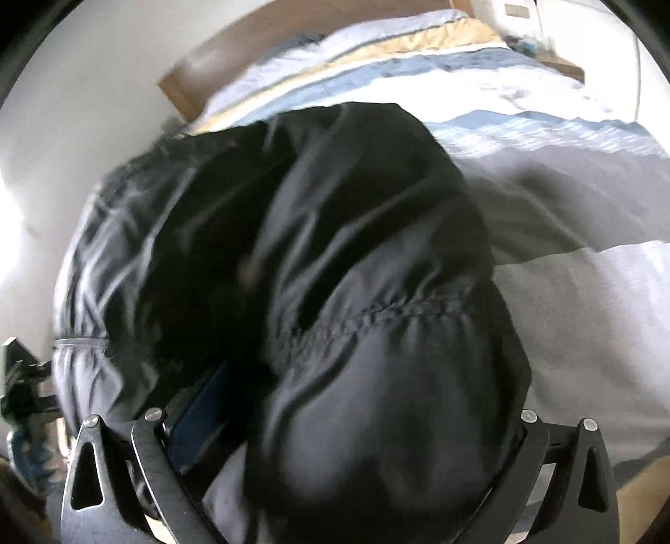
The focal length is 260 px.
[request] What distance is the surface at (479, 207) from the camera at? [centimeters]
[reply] 20.2
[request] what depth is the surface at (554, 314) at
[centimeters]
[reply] 13.4
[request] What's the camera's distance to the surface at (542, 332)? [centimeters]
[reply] 13.3
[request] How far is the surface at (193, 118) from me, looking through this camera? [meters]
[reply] 1.226
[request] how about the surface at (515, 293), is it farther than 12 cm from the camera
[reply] Yes
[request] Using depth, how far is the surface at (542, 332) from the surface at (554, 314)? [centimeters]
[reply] 1.7
